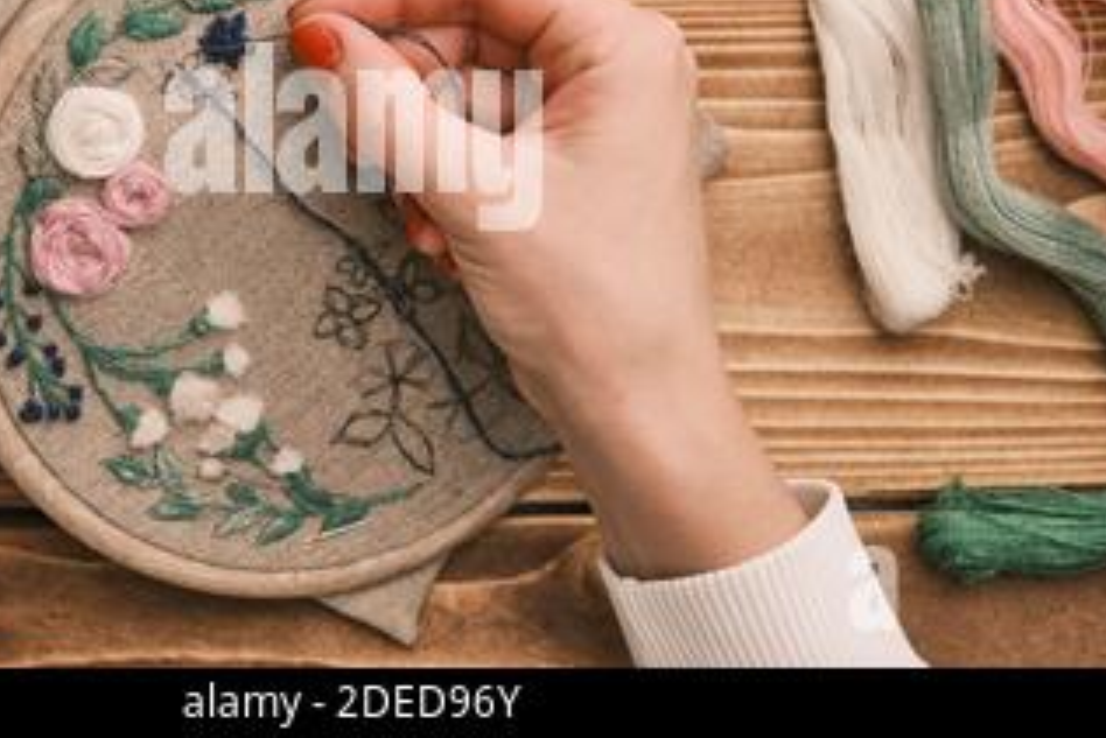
measured depth of the skein of white embroidery floss at (876, 40): 69.9 centimetres
the skein of white embroidery floss at (876, 40) to the white sleeve cuff at (771, 603) straight line: 15.4 centimetres
the white sleeve cuff at (771, 603) distance to camera: 65.0 centimetres
